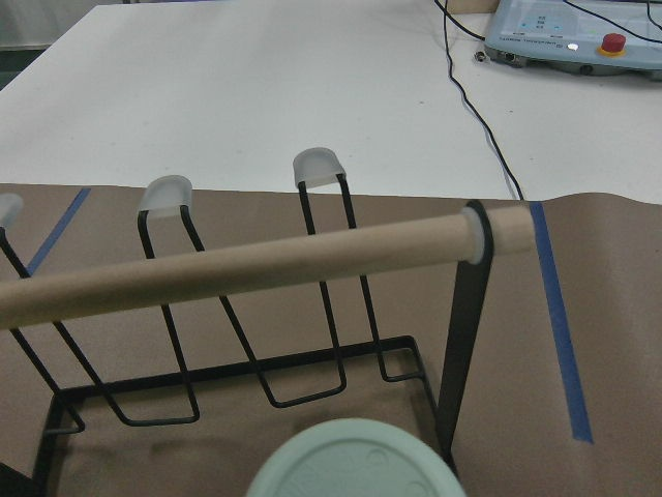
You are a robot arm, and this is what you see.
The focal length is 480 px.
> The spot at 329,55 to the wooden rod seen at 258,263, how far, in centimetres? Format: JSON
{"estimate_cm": 75.0}
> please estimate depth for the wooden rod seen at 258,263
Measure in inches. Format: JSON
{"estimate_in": 5.4}
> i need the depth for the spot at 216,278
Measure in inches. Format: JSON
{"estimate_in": 5.4}
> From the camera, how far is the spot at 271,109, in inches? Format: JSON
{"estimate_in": 28.0}
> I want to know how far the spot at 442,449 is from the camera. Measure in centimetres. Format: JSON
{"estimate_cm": 26.2}
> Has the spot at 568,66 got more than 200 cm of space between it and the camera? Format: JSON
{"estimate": false}
